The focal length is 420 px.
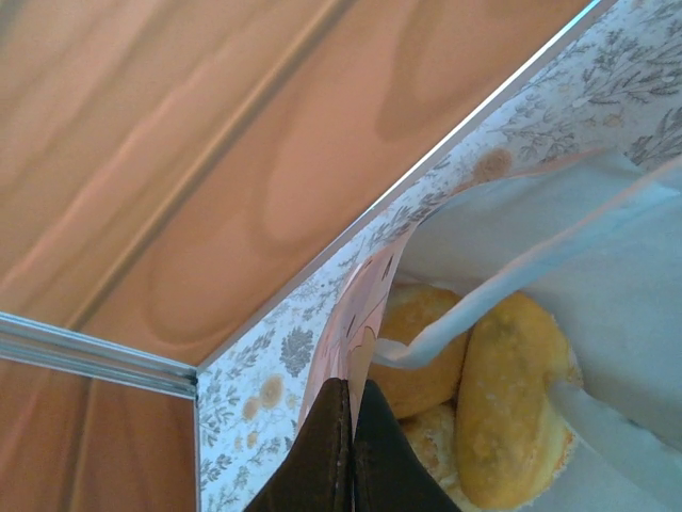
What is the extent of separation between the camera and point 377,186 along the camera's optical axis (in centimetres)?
53.4

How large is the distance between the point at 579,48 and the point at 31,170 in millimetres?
558

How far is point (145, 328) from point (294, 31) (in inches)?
17.59

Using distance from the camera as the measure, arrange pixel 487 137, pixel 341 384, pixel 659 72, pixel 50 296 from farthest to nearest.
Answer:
pixel 50 296 > pixel 487 137 > pixel 659 72 > pixel 341 384

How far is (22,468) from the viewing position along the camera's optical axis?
0.457 m

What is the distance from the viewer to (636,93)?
0.344 meters

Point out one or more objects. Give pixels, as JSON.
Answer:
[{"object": "white loop handle", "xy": [448, 326]}, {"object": "fake bread", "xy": [517, 396]}]

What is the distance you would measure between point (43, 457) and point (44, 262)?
0.226m

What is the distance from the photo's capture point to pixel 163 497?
1.790ft

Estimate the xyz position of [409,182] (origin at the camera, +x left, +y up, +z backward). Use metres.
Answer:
(-0.083, 0.087, -0.506)

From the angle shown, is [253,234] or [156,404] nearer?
[253,234]

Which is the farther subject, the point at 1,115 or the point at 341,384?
the point at 1,115

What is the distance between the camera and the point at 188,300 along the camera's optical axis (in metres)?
0.583

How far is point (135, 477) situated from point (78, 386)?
145mm

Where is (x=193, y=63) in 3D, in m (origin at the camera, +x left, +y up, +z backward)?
(0.140, 0.181, -0.390)

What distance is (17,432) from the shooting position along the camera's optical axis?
0.476 meters

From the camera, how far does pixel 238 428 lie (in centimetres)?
51.3

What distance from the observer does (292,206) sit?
0.524 metres
